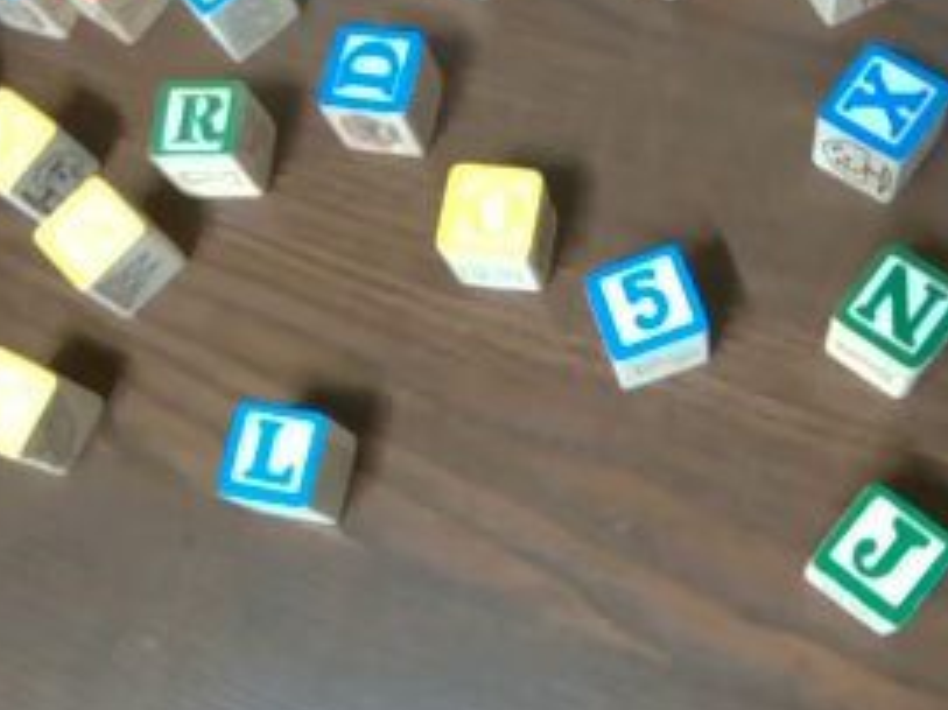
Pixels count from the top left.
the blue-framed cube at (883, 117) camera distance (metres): 0.341
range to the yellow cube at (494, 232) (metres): 0.353
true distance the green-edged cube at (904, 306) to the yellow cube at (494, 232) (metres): 0.125
